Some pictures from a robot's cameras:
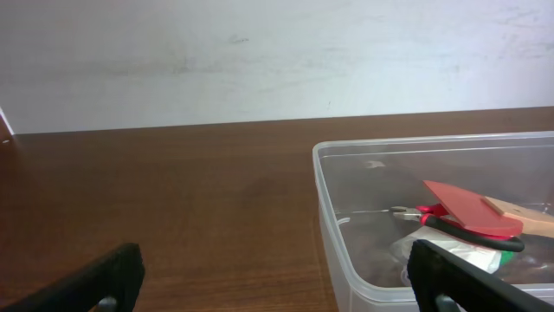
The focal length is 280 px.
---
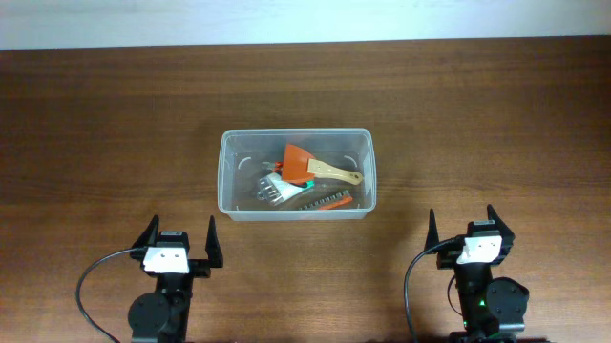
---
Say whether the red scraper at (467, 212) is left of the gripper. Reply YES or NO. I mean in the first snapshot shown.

NO.

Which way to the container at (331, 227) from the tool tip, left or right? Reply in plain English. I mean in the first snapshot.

Compared with the jaws, the container at (331, 227) is off to the right.

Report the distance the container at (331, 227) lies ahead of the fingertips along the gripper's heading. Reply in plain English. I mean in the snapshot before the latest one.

The approach depth from the fingertips to the container at (331, 227) is about 9.2 cm.

